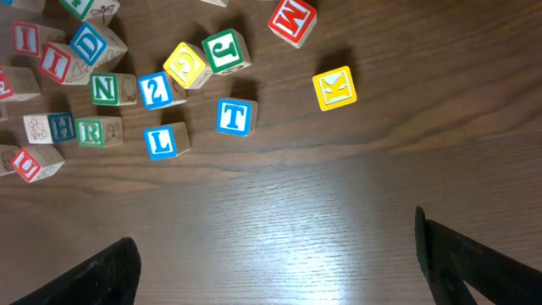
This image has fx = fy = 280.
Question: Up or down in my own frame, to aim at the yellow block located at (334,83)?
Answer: up

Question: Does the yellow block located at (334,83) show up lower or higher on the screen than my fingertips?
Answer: higher

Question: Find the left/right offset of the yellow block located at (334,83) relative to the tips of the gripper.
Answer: right by 5 centimeters

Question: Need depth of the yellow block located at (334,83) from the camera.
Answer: about 23 centimeters

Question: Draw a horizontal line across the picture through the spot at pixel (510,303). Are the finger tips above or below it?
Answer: above

